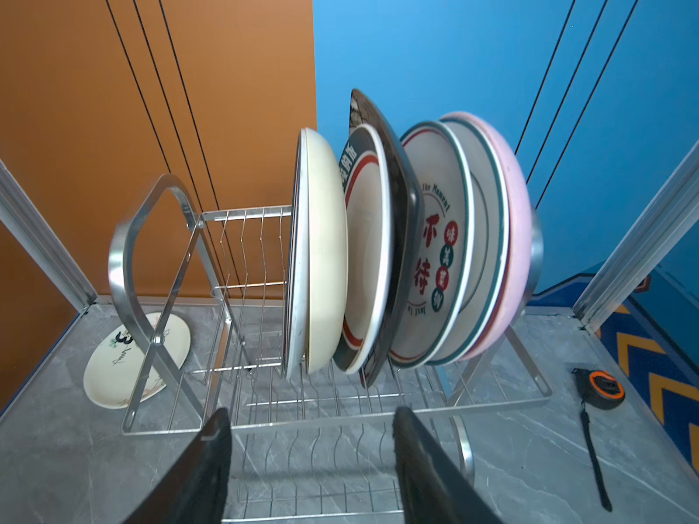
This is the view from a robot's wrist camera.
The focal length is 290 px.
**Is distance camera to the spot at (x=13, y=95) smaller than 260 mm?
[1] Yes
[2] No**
[2] No

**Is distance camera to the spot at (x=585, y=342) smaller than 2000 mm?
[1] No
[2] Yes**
[2] Yes

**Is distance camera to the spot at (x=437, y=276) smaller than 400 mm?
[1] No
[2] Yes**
[2] Yes

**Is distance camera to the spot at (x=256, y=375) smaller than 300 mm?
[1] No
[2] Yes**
[1] No

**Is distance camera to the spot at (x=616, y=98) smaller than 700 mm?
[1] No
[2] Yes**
[2] Yes

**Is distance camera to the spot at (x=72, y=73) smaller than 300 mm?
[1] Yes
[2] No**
[2] No

